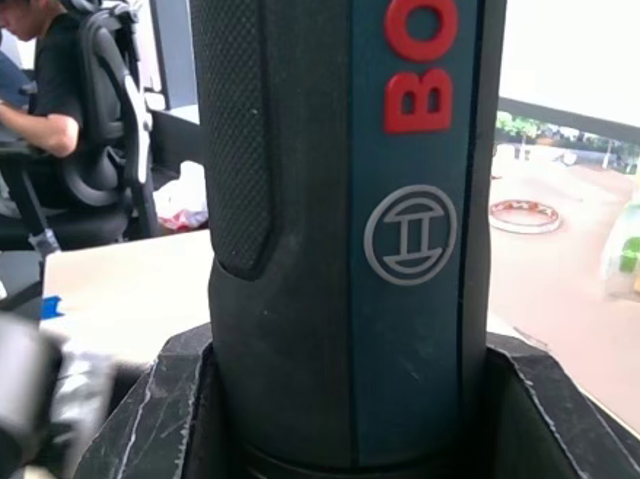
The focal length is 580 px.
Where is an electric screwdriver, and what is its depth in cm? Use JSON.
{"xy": [349, 47], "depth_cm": 5.6}
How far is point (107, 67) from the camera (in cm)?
142.9
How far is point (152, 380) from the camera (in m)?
0.073
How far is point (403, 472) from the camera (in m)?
0.073
